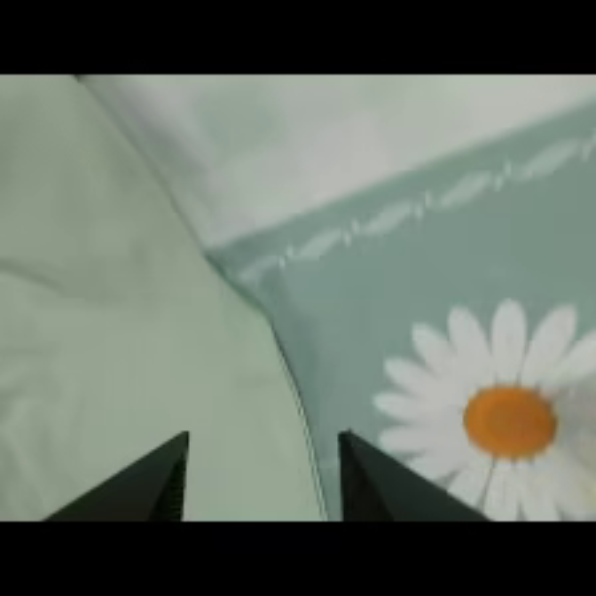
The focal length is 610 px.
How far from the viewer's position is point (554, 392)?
0.29 meters

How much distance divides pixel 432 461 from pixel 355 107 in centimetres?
18.9

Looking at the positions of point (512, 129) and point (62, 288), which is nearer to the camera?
point (512, 129)

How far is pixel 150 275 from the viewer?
1.207 feet

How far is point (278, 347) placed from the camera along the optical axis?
34.7cm

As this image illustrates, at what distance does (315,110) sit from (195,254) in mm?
103

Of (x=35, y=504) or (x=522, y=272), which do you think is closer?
(x=522, y=272)

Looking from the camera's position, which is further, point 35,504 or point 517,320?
point 35,504

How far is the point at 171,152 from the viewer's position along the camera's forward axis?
1.148ft

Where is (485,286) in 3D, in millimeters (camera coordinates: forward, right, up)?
(298, 111, 22)

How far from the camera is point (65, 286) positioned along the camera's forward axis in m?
0.39

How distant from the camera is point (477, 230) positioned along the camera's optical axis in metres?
0.29

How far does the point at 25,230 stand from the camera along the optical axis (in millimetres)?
391

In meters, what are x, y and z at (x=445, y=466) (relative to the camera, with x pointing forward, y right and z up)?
(0.324, 0.099, -0.072)

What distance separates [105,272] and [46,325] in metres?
0.06

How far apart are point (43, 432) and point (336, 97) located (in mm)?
288

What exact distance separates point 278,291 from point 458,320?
97 mm

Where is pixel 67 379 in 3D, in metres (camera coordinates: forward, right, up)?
(0.404, -0.126, -0.032)

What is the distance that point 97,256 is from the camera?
379 mm

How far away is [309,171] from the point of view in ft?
1.06

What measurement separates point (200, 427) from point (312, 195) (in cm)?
15.2
